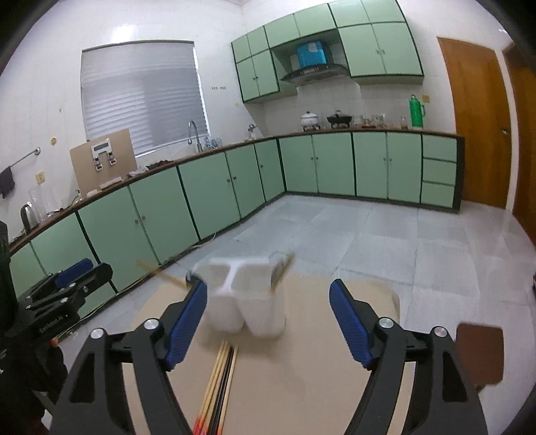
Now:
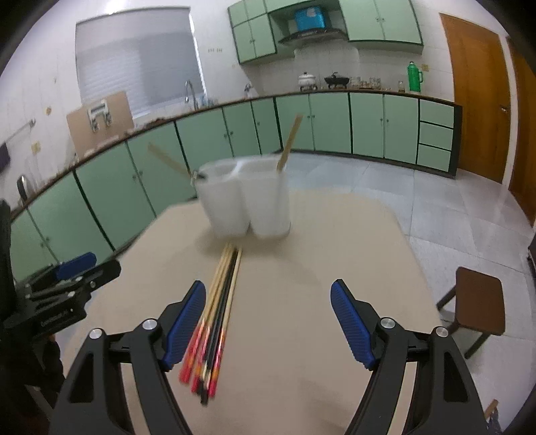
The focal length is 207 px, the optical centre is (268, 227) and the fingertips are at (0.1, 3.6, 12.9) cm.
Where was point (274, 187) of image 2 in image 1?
[267, 297]
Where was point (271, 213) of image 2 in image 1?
[266, 315]
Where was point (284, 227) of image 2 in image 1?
[278, 325]
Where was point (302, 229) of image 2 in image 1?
[298, 324]
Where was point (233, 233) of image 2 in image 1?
[230, 329]
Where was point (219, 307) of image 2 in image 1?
[217, 403]
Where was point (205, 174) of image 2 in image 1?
[198, 277]
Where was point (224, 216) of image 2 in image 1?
[221, 315]
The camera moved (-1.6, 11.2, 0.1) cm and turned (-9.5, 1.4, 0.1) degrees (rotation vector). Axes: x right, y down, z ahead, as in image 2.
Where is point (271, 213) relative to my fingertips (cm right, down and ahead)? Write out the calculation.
Same point in image 1: (266, 315)
Lens distortion: too large to triangulate
Depth ≈ 30.8 cm
Right of the camera = (x - centre x) · depth / focal length = (271 - 268) · 30.8 / 207 = 0.4 cm
Down from the camera = (y - centre y) · depth / focal length = (213 - 227) · 30.8 / 207 = -2.1 cm
Offset = (right, down, depth) - fingertips = (0.4, -2.1, 30.8) - (0.1, 3.6, 12.9) = (0.3, -5.7, 17.9) cm
Between the fingers? no
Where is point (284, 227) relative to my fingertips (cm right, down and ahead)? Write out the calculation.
Same point in image 1: (278, 325)
Lens distortion: too large to triangulate
Depth ≈ 32.9 cm
Right of the camera ≈ 2.6 cm
Down from the camera ≈ -0.2 cm
Offset = (right, down, depth) - fingertips = (2.6, -0.2, 32.9) - (0.1, 3.6, 12.9) = (2.5, -3.8, 20.0) cm
Between the fingers? no
